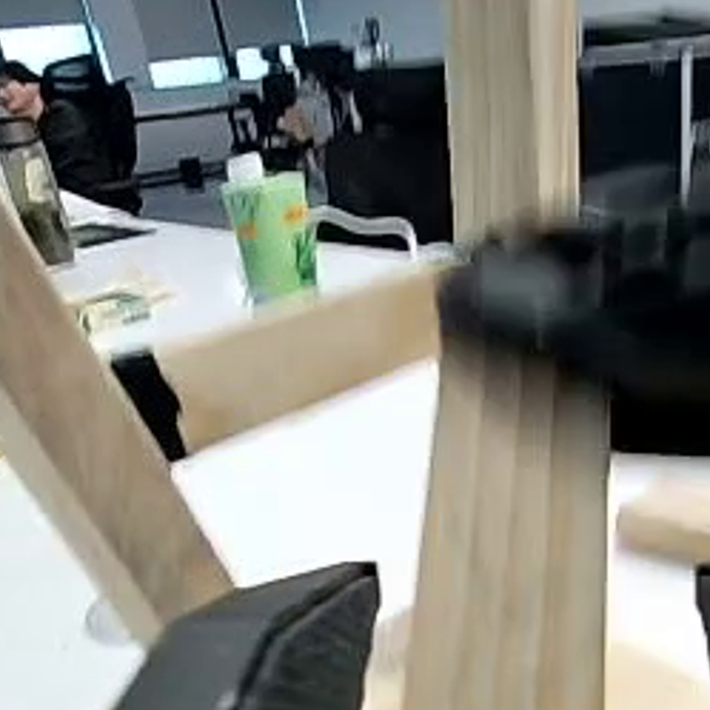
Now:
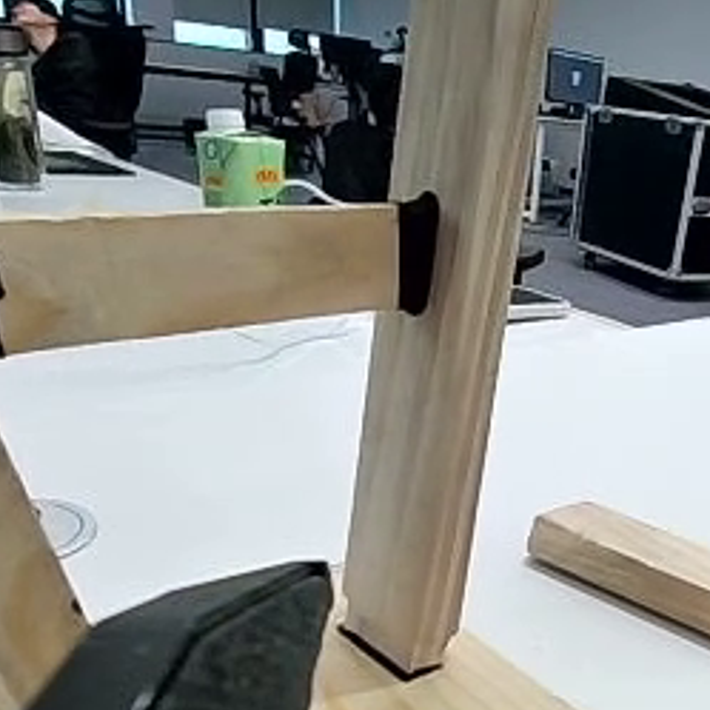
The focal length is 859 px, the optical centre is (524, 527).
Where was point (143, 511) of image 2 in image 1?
[268, 556]
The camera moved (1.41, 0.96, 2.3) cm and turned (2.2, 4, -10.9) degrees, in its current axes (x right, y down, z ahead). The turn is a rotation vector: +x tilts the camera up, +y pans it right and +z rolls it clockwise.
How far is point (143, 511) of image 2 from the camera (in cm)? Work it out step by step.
In image 1: (268, 556)
Lens distortion: small
Without the rotation = (268, 556) rotated by (-2.2, -4, 10.9) degrees = (197, 534)
Parallax in x = 197 − 143 = 54 px
Pixels from centre = 197 − 524 = -327 px
Depth = (focal length × move right − pixels from centre × move ahead) / parallax = (859 × 1.41 − (-327) × 2.3) / 54 = (1211.19 − (-752.1)) / 54 = 1963.29 / 54 = 36.4 cm
